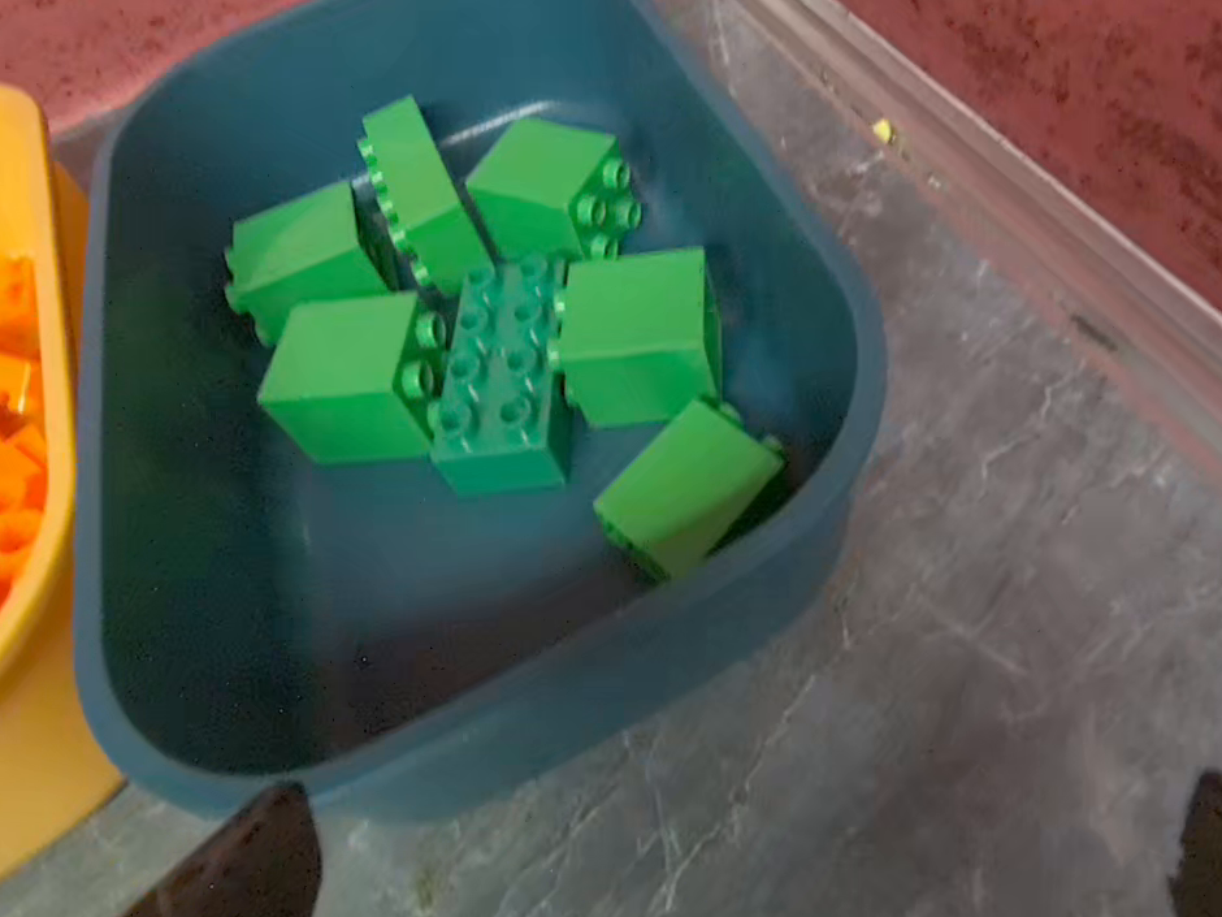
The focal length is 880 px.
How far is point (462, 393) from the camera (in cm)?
23.8
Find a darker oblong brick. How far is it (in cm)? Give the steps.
Location: (499, 376)
Edges: (501, 268), (501, 492)
Size in the image = 492 − 268 = 224 px
Actual size ≈ 6.2 cm
Depth = focal length × actual size / size in the image = 880 × 6.2 / 224 = 24.4 cm
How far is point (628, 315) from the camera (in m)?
0.232
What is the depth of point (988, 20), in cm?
34.9
